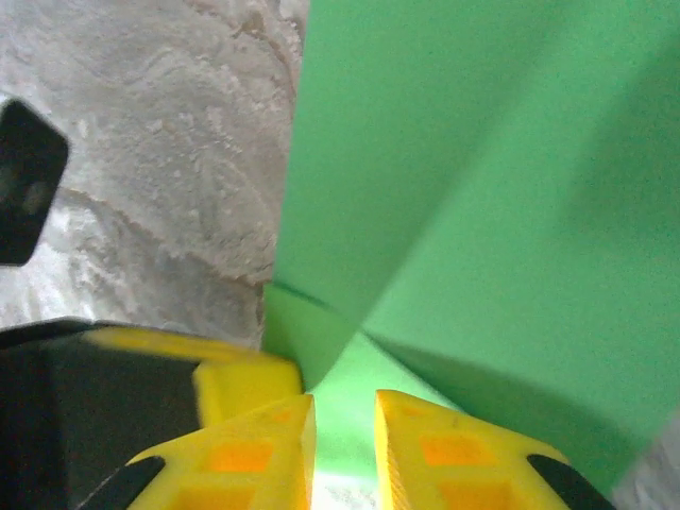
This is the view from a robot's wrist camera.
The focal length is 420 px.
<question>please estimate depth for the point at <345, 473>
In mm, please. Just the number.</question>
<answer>130</answer>
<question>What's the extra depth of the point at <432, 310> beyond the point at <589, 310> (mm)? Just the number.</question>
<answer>22</answer>
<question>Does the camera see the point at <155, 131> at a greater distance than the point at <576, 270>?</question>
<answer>yes</answer>
